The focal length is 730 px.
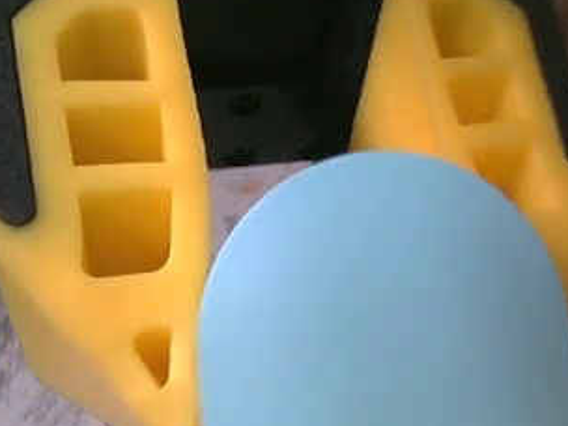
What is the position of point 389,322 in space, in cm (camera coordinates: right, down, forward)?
(1.0, 1.1, 7.0)

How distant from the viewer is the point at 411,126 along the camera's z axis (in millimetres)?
105

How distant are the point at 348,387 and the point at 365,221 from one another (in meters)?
0.017

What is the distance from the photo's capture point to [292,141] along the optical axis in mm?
157

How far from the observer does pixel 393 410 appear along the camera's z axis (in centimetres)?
6.8

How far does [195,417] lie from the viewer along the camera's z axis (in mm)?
80

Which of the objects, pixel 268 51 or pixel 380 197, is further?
pixel 268 51

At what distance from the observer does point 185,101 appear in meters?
0.093

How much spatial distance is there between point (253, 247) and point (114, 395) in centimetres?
2.4

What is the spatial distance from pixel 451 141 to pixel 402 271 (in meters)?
0.033

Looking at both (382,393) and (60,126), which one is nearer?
(382,393)

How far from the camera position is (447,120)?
100 mm

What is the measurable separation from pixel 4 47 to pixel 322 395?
0.055 meters

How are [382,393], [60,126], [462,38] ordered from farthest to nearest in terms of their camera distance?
[462,38], [60,126], [382,393]

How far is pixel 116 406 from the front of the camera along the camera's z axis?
0.274 ft

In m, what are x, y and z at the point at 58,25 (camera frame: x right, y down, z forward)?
(-0.026, -0.022, 0.092)

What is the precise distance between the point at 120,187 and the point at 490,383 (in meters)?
0.047

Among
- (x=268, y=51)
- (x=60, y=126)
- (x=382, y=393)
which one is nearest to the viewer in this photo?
(x=382, y=393)

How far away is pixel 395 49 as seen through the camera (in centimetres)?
10.8

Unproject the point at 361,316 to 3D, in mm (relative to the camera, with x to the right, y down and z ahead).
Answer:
(8, 10, 70)

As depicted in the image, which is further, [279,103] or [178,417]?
[279,103]

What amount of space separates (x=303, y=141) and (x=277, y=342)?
0.302ft

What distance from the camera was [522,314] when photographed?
73 millimetres
